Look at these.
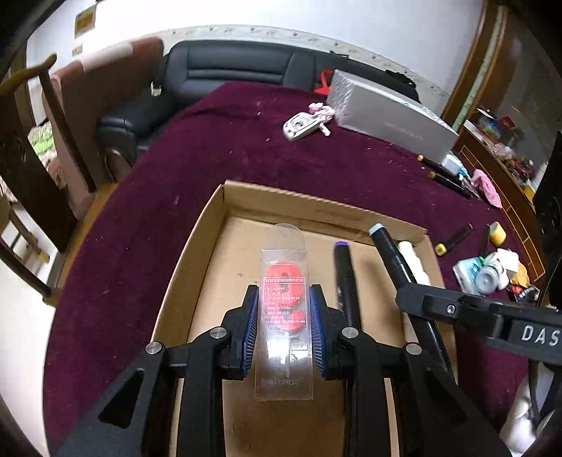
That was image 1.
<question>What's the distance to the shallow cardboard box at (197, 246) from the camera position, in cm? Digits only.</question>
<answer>13.5</answer>
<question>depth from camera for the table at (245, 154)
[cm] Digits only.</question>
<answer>24.9</answer>
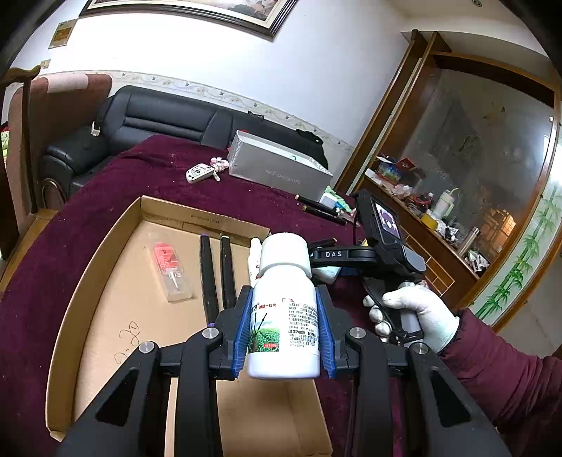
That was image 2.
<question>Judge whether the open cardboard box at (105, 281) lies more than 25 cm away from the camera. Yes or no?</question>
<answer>No.</answer>
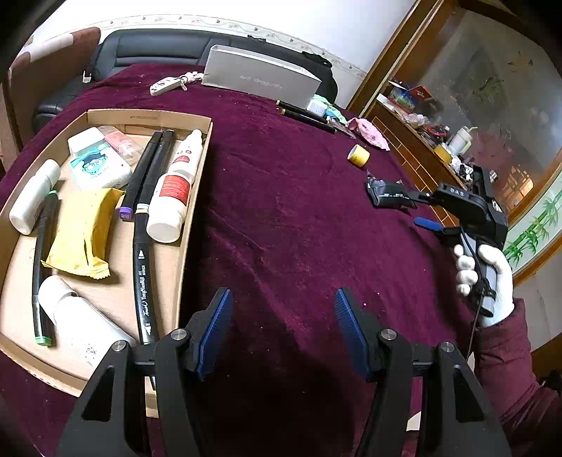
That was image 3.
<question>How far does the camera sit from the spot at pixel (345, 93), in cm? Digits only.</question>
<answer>153.6</answer>
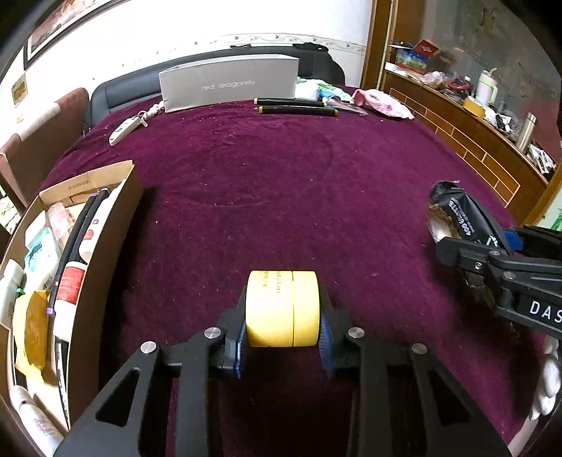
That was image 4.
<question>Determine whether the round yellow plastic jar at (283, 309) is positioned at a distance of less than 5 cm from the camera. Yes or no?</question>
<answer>No.</answer>
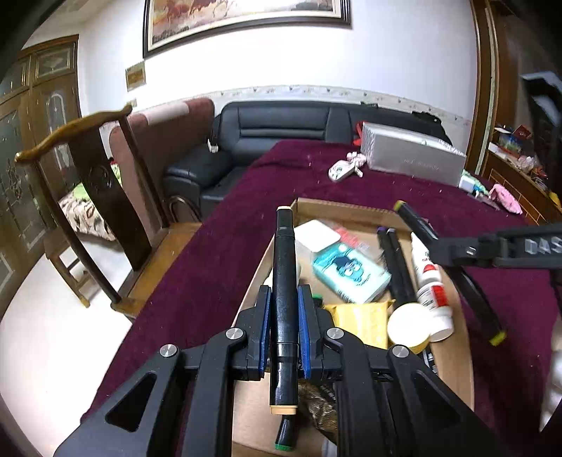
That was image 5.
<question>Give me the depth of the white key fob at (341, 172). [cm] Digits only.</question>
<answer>42.7</answer>
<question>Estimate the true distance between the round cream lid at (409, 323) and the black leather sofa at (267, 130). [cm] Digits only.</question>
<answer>147.7</answer>
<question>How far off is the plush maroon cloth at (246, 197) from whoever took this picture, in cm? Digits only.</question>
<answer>36.0</answer>
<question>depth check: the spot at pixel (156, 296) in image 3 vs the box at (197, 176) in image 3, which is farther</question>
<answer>box at (197, 176) in image 3</answer>
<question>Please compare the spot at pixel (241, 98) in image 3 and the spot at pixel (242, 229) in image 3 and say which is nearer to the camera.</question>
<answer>spot at pixel (242, 229) in image 3</answer>
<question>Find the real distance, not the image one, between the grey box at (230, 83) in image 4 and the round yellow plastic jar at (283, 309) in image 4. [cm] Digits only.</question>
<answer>42.8</answer>
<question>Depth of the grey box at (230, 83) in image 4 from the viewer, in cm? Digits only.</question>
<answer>33.6</answer>
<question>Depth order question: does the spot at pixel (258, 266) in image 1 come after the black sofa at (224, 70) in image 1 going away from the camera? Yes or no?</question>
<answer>No.</answer>
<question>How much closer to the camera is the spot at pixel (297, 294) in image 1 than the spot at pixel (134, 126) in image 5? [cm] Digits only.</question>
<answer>68.1</answer>
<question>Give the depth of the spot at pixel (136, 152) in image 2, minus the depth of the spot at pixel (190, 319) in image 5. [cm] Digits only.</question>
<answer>20.6</answer>
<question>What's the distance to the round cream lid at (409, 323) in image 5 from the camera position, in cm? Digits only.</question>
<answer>13.3</answer>
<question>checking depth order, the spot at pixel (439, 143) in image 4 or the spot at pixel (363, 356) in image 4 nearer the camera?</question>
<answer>spot at pixel (363, 356) in image 4</answer>
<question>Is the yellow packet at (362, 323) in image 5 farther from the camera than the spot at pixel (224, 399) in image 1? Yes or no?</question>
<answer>Yes.</answer>
